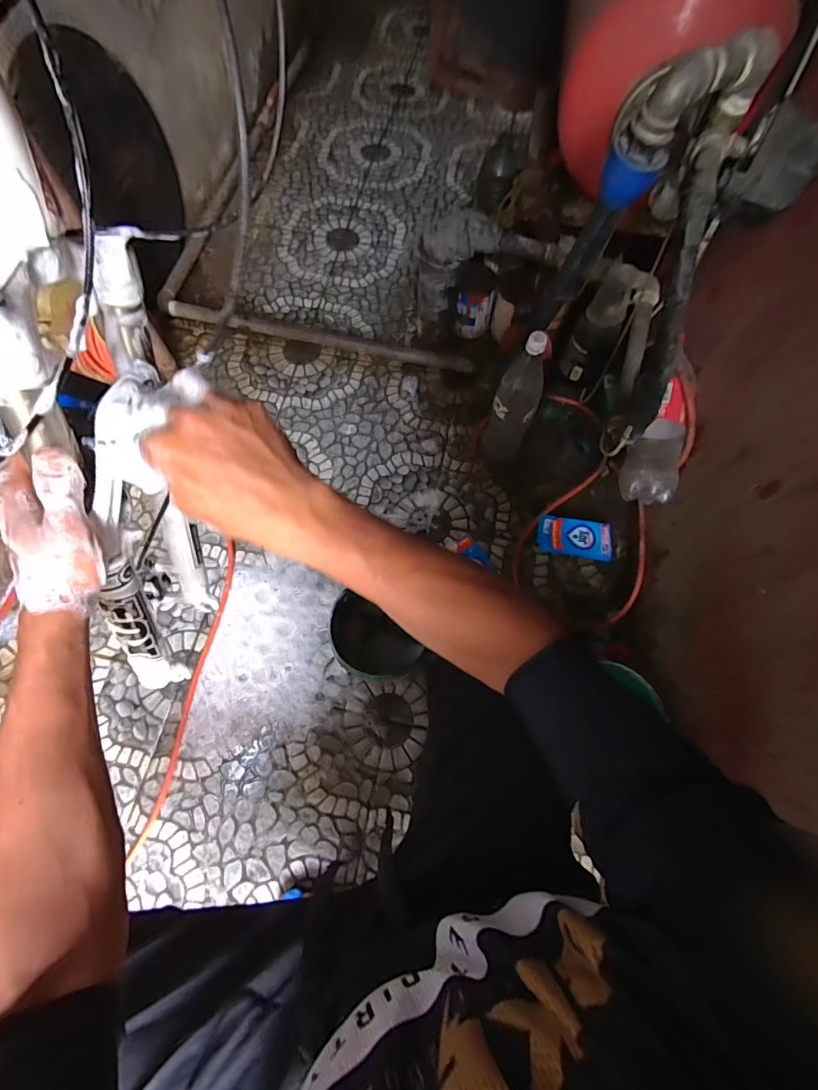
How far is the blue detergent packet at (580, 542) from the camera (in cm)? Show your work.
Endpoints: (535, 531), (615, 545)
True size ≈ 17.0 cm
Apparent size = sqrt((615 - 535)^2 + (545 - 531)^2) = 81 px
Focal length ≈ 450 px
Distance from the camera = focal length * true size / apparent size = 450 * 17.0 / 81 = 94.4 cm
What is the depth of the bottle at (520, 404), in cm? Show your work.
Endpoints: (543, 331), (491, 461)
True size ≈ 28.0 cm
Apparent size = sqrt((543 - 491)^2 + (461 - 331)^2) = 140 px
Distance from the camera = focal length * true size / apparent size = 450 * 28.0 / 140 = 90.0 cm
